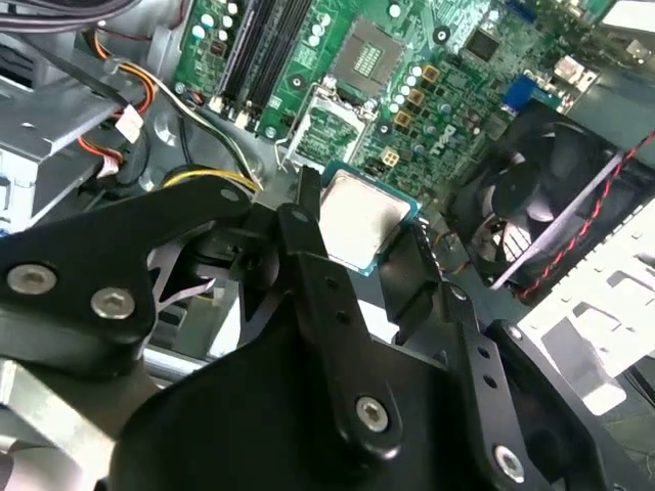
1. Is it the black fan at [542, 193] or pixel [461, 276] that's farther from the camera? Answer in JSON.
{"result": "pixel [461, 276]"}
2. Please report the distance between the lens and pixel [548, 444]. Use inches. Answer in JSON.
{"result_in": 3.6}
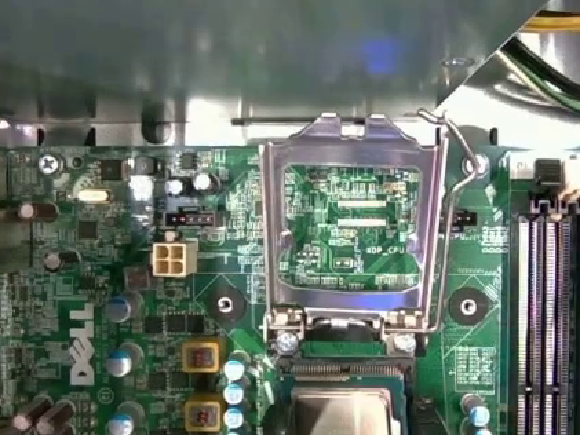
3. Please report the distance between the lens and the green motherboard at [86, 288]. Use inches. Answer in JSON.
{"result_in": 6.9}
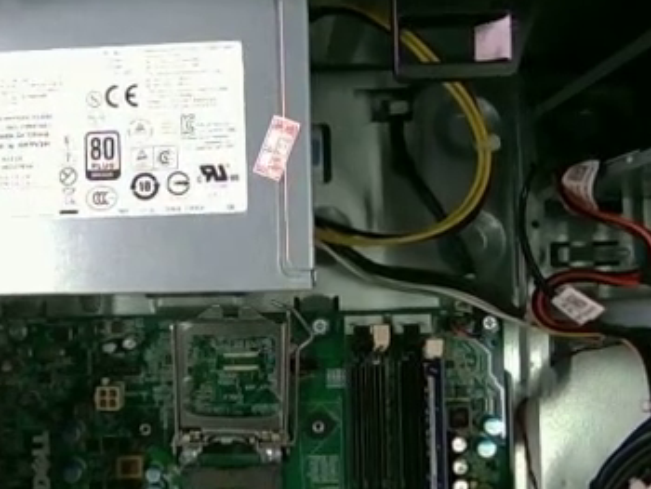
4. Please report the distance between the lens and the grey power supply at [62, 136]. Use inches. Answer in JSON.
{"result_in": 6.9}
